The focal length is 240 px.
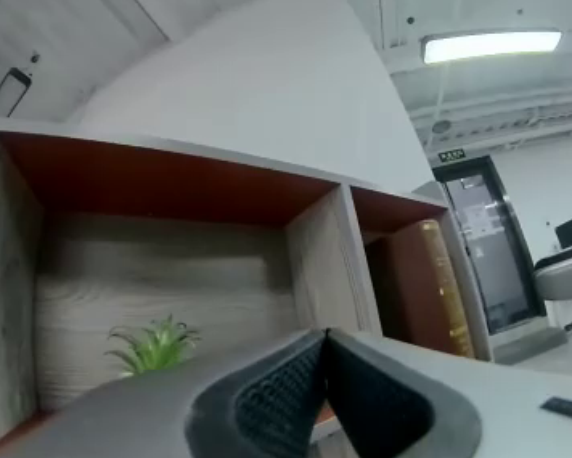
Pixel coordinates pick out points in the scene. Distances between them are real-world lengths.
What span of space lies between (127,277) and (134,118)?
1233 millimetres

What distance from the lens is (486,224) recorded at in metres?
2.543

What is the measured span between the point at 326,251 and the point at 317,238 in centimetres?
2.3

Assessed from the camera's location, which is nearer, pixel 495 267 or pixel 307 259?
pixel 307 259

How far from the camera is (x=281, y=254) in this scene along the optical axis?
0.334 meters

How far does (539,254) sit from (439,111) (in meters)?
2.270

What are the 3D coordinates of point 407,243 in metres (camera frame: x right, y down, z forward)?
(0.148, 0.019, 0.275)

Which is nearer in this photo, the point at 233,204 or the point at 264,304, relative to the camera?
the point at 233,204

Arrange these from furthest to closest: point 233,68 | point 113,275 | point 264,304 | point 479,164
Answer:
point 479,164 > point 233,68 > point 264,304 > point 113,275

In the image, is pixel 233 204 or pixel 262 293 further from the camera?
pixel 262 293

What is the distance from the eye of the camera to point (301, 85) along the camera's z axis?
74.4 cm

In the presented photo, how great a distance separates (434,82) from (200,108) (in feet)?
7.101

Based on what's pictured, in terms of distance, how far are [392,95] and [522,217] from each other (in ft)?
10.562

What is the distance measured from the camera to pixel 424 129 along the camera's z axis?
7.308ft

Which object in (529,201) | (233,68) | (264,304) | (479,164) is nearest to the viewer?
(264,304)

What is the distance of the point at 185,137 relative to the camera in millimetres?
877

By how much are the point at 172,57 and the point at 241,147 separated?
1024 millimetres

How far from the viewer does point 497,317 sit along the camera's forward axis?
224.2 cm

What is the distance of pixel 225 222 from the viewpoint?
31.2 centimetres

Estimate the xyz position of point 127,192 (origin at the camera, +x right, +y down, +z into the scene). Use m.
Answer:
(-0.151, -0.033, 0.213)

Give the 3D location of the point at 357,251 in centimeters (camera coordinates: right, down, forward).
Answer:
(6.7, 2.2, 22.1)

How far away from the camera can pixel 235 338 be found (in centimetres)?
27.1

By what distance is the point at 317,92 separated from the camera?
710mm
